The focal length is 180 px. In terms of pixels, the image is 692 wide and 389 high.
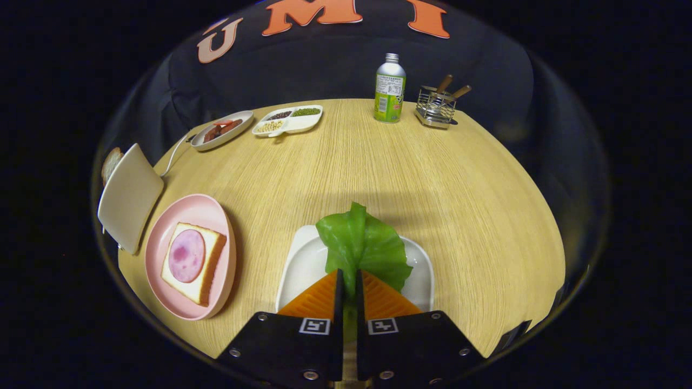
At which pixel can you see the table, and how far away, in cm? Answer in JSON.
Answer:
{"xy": [433, 178], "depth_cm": 23.8}

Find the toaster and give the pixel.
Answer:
[129, 196]

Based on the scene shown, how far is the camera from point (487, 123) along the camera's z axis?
1.714 ft

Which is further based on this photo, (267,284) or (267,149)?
(267,149)

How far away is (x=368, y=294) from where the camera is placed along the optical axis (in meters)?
0.103

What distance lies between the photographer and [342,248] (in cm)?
14.6

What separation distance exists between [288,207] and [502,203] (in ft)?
1.053

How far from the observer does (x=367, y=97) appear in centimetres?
53.5

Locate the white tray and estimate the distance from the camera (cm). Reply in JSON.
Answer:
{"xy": [302, 259], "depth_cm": 17.0}

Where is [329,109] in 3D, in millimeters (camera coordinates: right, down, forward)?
(-58, -279, 408)

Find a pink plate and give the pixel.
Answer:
[162,243]

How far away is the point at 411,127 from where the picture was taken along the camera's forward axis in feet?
1.085

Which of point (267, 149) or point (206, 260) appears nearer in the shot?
point (206, 260)

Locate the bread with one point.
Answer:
(194, 262)

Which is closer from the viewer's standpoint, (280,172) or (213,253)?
(213,253)

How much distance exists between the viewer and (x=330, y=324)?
0.208ft

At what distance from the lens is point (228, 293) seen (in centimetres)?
12.6

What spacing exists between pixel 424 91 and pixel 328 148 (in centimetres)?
27.1

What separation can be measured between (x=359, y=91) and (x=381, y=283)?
658 millimetres

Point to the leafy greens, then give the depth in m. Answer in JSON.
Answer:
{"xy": [363, 246], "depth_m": 0.150}

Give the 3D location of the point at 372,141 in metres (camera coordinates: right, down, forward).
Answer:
(0.037, -0.123, 0.298)

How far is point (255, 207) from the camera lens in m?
0.220

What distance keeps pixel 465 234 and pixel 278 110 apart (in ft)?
1.725
